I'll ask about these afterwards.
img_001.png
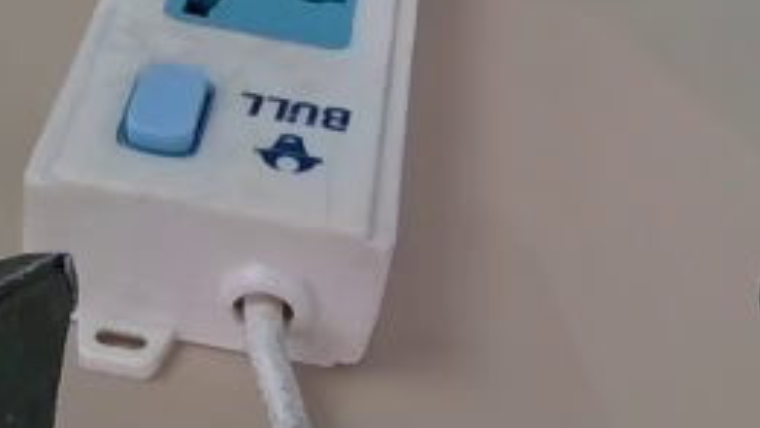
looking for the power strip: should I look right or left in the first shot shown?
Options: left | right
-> left
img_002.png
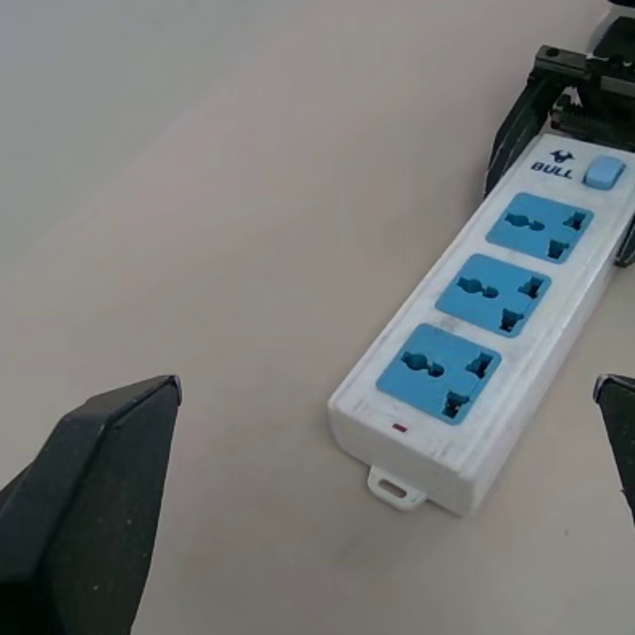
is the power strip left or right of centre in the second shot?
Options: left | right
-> right
